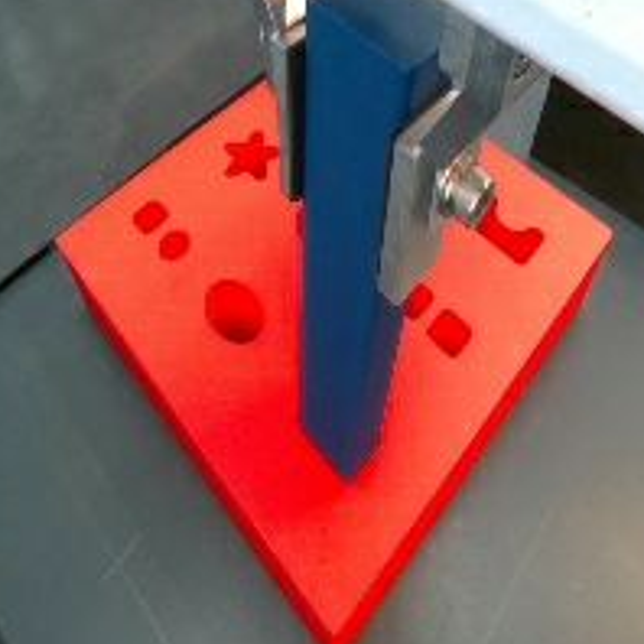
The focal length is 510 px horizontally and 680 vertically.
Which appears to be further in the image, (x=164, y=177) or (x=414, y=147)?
(x=164, y=177)

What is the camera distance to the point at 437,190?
0.117 meters

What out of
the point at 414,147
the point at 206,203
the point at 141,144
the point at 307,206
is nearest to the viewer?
the point at 414,147

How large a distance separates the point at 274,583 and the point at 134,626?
69 mm

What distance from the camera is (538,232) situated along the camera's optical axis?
29.2 cm

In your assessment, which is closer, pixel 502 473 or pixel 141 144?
pixel 502 473

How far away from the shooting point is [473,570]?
254mm

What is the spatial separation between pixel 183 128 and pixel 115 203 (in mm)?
117

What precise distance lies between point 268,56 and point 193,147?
20.9cm

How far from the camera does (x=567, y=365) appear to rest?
0.308 metres

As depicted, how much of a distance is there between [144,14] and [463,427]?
1.080 ft

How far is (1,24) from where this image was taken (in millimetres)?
337

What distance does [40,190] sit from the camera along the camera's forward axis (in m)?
0.351

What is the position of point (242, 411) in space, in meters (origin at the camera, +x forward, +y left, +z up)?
(0.241, 0.038, -0.032)

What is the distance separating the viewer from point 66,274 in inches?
13.74

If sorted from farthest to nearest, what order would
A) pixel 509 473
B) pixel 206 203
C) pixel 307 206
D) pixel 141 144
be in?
pixel 141 144, pixel 206 203, pixel 509 473, pixel 307 206

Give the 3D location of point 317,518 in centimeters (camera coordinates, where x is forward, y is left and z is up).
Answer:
(21.7, 0.2, -6.3)

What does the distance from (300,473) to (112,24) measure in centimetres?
29.9

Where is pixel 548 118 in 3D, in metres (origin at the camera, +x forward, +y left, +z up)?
(0.373, -0.166, 0.112)

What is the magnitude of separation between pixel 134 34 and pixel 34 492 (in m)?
0.257

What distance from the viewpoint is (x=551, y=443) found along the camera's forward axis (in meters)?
0.285

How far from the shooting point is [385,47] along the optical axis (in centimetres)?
11.2
